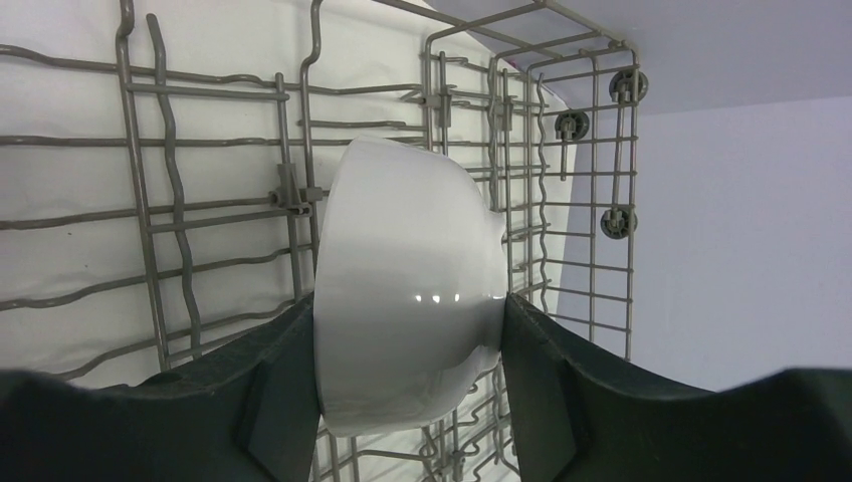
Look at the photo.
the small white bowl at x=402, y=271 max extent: 9 centimeters
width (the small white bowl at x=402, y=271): 5 centimeters
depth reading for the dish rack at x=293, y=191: 23 centimeters
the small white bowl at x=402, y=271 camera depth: 11 centimeters
